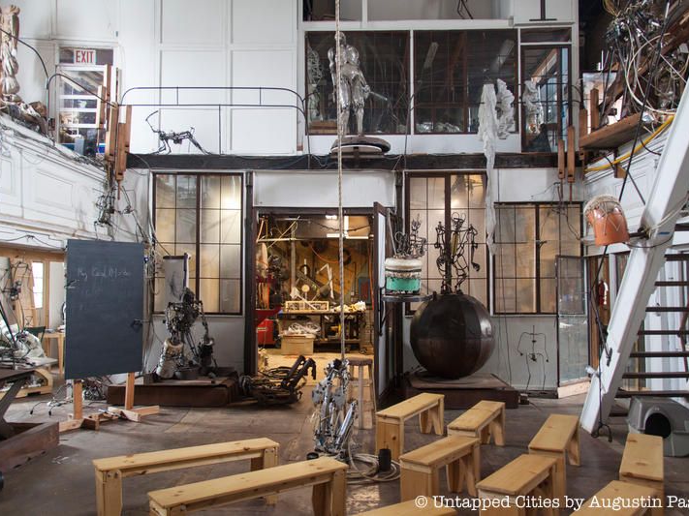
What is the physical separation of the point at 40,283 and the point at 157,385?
4.94m

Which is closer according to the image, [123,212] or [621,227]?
[621,227]

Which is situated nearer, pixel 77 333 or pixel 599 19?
pixel 77 333

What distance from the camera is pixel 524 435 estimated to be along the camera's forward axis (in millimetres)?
6203

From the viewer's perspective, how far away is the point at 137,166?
927 centimetres

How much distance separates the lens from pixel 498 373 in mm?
8924

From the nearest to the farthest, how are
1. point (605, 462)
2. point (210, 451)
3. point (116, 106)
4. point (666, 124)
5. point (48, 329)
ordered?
point (210, 451) → point (605, 462) → point (666, 124) → point (116, 106) → point (48, 329)

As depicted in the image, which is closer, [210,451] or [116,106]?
[210,451]

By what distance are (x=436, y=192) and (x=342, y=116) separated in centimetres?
203

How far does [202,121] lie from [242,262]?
2610 mm

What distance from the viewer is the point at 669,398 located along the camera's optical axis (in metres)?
5.94

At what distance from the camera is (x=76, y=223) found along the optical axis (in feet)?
25.8

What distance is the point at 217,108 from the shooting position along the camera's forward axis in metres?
9.56

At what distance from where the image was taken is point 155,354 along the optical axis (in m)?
9.19

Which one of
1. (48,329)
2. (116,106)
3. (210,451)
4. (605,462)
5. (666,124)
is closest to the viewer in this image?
(210,451)

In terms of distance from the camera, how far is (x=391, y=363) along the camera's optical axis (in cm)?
845

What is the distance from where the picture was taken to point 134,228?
924 cm

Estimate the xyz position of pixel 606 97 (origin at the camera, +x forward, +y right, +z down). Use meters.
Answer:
(7.67, 3.70, -2.28)

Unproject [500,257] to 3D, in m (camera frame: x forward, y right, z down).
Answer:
(9.06, 2.60, -0.02)

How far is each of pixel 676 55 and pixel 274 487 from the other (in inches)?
254

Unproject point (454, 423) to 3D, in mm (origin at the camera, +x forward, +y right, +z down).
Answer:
(4747, 956, 1445)

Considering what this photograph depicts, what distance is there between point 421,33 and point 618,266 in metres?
5.13

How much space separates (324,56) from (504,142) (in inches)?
140
